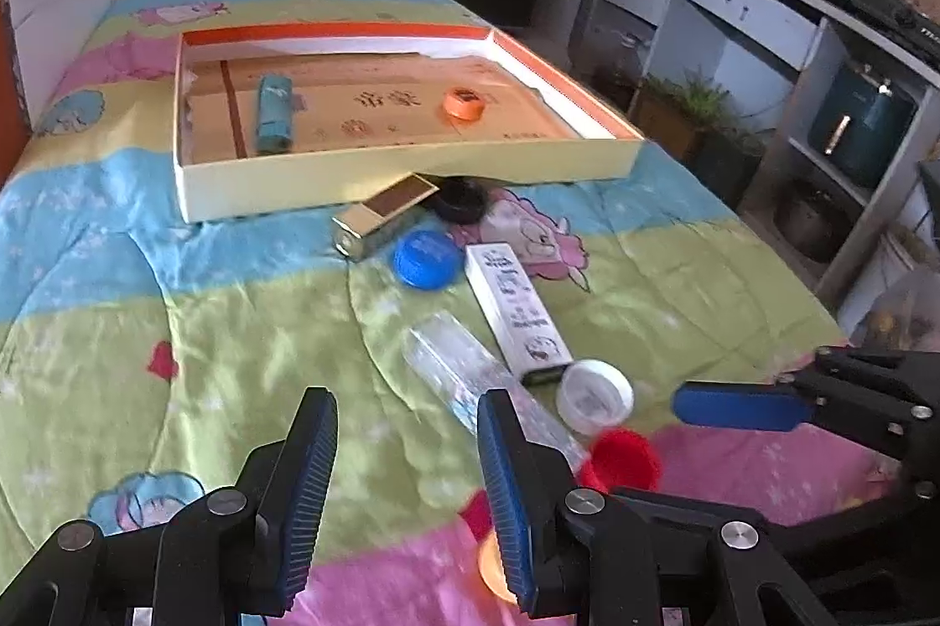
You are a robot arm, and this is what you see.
Input: Which of the small orange cap at pixel [464, 104] or the blue cap at pixel [427, 259] survives longer if the picture is cropped upward from its bottom?
Output: the small orange cap
Input: Would a line sliding down from the top of the photo reach the small orange cap at pixel [464, 104] before the blue cap at pixel [427, 259]?
Output: yes
Input: If the two objects were slid sideways until they lined up along the camera's line of sight, which would be blocked from view, the small orange cap at pixel [464, 104] or the blue cap at pixel [427, 259]?
Output: the small orange cap
